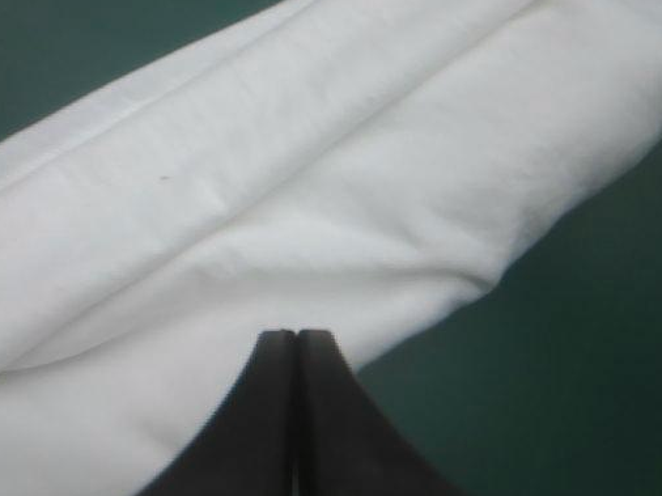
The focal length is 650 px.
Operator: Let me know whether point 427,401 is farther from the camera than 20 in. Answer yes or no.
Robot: no
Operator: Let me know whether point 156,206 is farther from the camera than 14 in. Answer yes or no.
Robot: no
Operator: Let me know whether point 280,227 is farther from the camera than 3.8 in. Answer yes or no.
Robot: yes
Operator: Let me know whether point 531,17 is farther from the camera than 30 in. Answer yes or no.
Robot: no
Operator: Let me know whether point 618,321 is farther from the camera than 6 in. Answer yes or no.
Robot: yes
